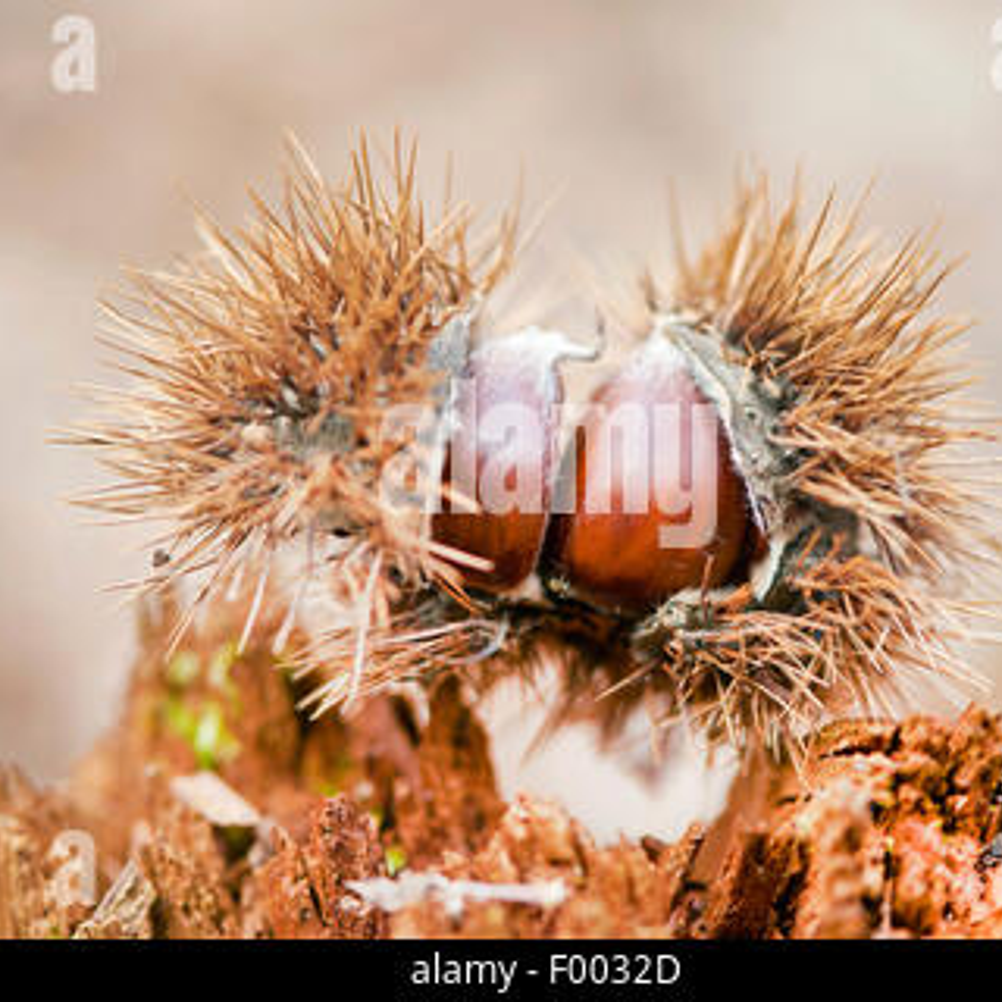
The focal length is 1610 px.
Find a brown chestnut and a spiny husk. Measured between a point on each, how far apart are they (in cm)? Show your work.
Brown chestnut: at (652, 490), depth: about 15.5 cm
Spiny husk: at (847, 480), depth: about 15.9 cm
Difference in the image plane: about 1.9 cm
Depth difference = 15.9 - 15.5 = 0.4 cm
Distance = sqrt(difference in the image plane^2 + depth difference^2) = sqrt(1.9^2 + 0.4^2) = 1.9 cm
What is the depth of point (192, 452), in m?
0.152
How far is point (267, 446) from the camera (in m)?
0.150
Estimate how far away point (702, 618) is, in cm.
15.9
